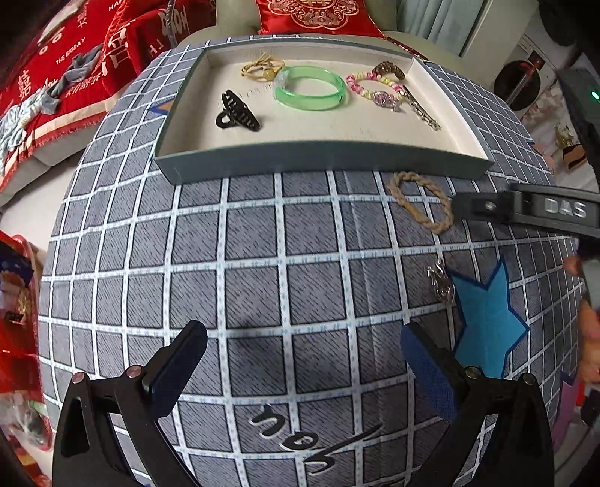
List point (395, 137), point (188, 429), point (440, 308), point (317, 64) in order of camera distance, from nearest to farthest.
point (188, 429), point (440, 308), point (395, 137), point (317, 64)

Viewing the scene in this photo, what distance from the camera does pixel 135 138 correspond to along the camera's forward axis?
0.571 feet

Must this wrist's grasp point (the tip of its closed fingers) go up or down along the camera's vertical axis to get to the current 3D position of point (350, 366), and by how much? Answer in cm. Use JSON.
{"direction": "down", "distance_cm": 3.3}

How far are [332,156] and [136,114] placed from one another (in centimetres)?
24.9

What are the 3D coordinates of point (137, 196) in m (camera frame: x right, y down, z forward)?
(-0.138, -0.050, 0.153)

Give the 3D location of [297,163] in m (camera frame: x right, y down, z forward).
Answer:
(-0.003, -0.066, 0.156)

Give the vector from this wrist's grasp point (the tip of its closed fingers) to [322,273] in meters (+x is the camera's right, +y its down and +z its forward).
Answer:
(0.013, -0.024, 0.014)

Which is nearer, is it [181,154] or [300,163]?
[181,154]

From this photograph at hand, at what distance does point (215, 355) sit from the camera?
0.125m

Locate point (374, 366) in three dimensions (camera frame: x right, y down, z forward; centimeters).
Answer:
(4.5, 7.0, 12.9)

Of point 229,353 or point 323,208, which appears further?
point 323,208

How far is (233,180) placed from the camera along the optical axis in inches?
6.34

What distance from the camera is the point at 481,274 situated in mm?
153

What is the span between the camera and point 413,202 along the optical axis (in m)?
0.166

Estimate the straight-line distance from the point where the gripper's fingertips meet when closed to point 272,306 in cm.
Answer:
2.0

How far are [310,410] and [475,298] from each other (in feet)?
0.491

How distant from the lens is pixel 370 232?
6.11 inches

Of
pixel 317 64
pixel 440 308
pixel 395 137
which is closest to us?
pixel 440 308

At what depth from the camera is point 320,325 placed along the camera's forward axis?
135 mm

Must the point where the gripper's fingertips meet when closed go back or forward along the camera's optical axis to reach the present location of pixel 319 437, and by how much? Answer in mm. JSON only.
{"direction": "back", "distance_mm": 18}

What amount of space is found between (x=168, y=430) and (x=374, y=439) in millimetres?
140

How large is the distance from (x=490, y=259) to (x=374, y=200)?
12.4cm

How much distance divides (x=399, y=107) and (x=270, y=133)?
151mm

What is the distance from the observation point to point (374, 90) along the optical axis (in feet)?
0.682

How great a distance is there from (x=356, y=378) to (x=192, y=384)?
0.104m

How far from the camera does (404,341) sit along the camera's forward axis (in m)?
0.102

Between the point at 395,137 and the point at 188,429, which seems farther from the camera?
the point at 395,137
